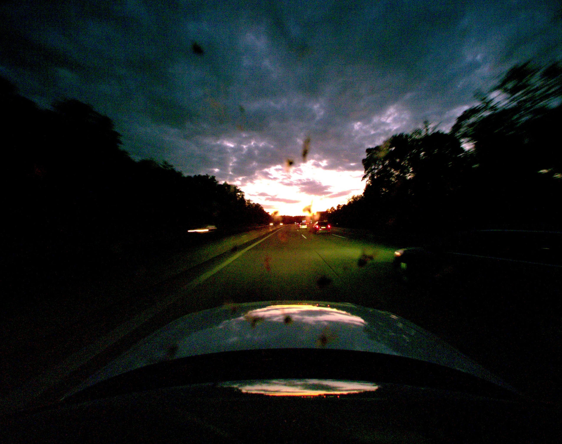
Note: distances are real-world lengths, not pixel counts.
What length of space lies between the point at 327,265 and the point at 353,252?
3465 millimetres

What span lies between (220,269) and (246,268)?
88cm

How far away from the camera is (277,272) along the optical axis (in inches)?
256

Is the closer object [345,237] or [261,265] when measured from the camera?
[261,265]

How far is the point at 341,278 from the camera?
5.80 metres

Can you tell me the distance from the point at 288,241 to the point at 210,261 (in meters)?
9.34

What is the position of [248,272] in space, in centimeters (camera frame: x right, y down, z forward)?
(-114, 158, 648)

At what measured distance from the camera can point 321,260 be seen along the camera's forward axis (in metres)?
8.54

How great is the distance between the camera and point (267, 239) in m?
19.5

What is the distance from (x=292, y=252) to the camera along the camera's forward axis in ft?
36.1

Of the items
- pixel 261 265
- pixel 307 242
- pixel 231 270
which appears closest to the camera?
pixel 231 270

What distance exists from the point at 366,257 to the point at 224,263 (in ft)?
19.3

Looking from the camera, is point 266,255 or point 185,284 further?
point 266,255

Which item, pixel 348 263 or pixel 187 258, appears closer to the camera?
pixel 187 258

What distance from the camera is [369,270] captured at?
6.68 m

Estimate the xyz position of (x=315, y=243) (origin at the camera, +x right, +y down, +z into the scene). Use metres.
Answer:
(2.28, 1.65, 15.51)

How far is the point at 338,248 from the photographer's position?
12.1m

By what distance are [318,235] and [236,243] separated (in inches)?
507

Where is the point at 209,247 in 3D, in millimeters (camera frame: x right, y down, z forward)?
(-3393, 1198, 9399)

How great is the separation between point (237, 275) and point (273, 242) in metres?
10.8

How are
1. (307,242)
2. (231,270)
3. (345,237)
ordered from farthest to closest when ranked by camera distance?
(345,237)
(307,242)
(231,270)

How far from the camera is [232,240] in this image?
43.1ft

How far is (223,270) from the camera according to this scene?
7.02 metres
